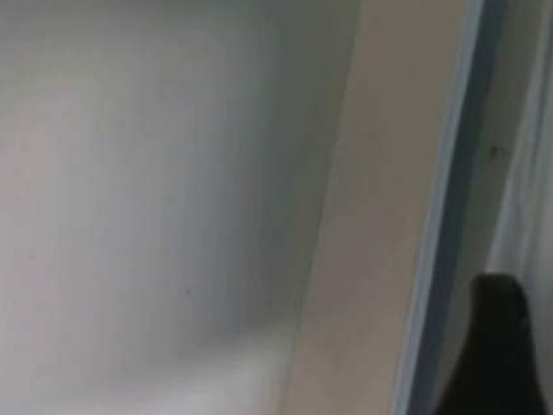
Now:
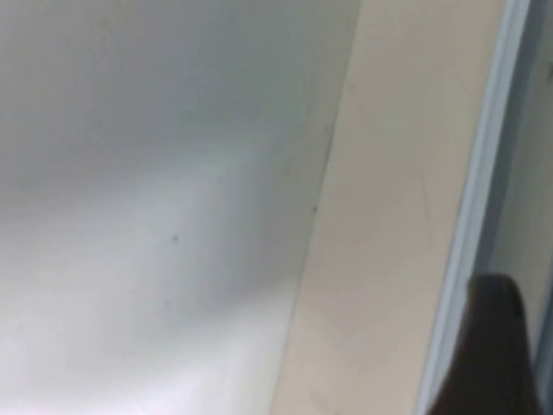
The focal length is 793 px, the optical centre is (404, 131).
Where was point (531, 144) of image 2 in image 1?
[476, 211]
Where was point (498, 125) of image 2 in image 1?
[447, 197]
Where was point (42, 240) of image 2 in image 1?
[90, 293]
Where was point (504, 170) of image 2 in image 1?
[455, 233]
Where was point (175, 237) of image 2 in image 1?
[188, 290]
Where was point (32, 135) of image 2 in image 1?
[83, 221]
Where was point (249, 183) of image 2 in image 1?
[248, 247]
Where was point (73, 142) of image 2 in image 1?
[111, 225]
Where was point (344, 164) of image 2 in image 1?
[331, 228]
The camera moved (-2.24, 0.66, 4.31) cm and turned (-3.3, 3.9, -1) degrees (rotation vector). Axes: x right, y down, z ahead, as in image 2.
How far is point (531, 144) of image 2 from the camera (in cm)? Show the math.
Match in image 1: (476, 211)
Lens distortion: small
Corrected for the turn = (476, 211) rotated by (3.3, -3.9, 1) degrees = (421, 166)
Shift in x = 421 − 531 = -110 px
Pixels from centre = 421 − 404 = 17 px
Depth = (focal length × move right − pixels from centre × move ahead) / shift = (793 × (-2.24) − 17 × 4.31) / (-110) = (-1776.32 − 73.27) / (-110) = -1849.59 / (-110) = 16.8 cm
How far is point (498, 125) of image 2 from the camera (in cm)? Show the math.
Match in image 1: (447, 197)
Lens distortion: small
Corrected for the turn = (447, 197) rotated by (3.3, -3.9, 1) degrees = (392, 151)
Shift in x = 392 − 498 = -106 px
Pixels from centre = 392 − 404 = -12 px
Depth = (focal length × move right − pixels from centre × move ahead) / shift = (793 × (-2.24) − (-12) × 4.31) / (-106) = (-1776.32 − (-51.72)) / (-106) = -1724.6 / (-106) = 16.3 cm
